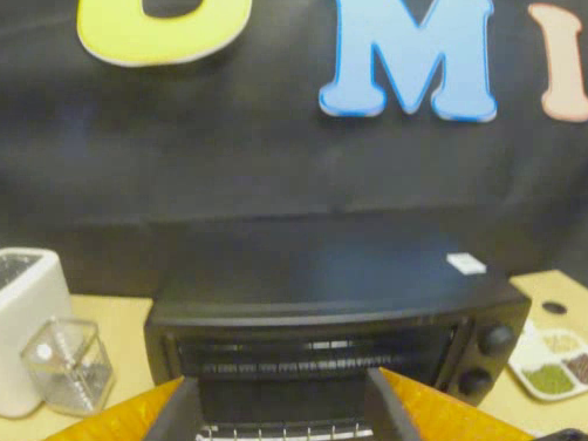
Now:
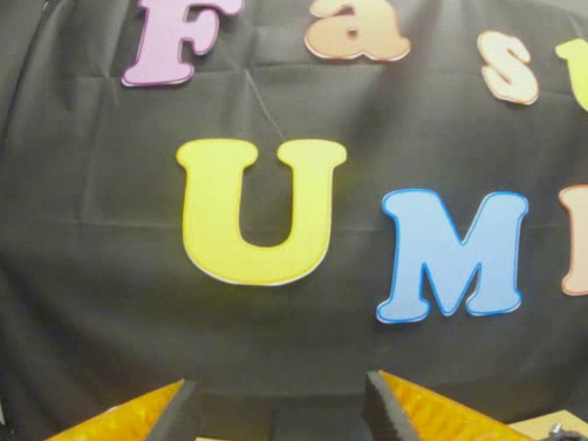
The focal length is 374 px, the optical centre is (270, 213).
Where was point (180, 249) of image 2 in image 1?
[75, 39]
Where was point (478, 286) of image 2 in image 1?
[444, 81]
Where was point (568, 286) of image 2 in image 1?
[549, 106]
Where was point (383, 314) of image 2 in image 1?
[328, 102]
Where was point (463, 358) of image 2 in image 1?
[432, 175]
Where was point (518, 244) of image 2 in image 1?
[486, 44]
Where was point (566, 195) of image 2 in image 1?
[536, 10]
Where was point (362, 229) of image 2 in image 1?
[294, 3]
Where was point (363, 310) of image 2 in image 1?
[303, 100]
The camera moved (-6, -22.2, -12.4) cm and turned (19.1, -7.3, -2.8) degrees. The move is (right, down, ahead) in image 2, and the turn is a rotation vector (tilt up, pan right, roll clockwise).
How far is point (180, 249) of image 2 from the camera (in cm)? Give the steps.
Same point in image 1: (75, 39)
Lens distortion: too large to triangulate
Depth by eye ~ 73.5 cm
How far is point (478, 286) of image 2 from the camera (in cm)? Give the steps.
Same point in image 1: (444, 81)
Lens distortion: too large to triangulate
Depth by eye ~ 69.8 cm
